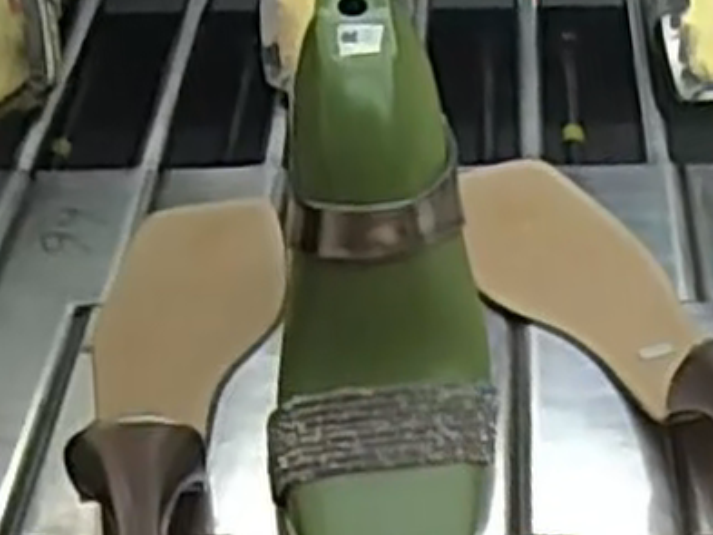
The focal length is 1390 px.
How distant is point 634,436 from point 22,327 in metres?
0.268

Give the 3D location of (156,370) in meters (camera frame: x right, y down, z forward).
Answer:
(-0.082, 0.043, 0.582)

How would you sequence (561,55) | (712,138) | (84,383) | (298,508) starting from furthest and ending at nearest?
(561,55)
(712,138)
(84,383)
(298,508)

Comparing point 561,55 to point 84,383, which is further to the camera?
point 561,55

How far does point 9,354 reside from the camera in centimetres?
60.7

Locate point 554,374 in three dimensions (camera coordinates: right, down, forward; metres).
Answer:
(0.082, 0.044, 0.571)

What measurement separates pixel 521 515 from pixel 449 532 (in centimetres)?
4.3

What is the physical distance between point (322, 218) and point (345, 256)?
1.8 centimetres

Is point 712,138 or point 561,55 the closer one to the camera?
point 712,138

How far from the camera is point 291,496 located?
0.498m

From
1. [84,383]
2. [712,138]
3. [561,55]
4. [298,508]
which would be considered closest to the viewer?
[298,508]

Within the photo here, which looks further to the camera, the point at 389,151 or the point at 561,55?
the point at 561,55

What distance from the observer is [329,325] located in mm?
513

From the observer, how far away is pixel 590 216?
0.629 meters

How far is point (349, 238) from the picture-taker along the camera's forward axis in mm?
493

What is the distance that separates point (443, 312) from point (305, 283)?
54 millimetres

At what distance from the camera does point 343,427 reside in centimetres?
50.4

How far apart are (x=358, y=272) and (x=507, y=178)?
0.163m

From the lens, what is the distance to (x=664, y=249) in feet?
2.026

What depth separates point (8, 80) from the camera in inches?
28.69

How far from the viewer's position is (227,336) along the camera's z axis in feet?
1.966

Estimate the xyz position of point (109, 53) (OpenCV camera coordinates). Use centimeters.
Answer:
(-18.5, -16.1, 105.9)

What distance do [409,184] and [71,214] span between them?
0.225 m
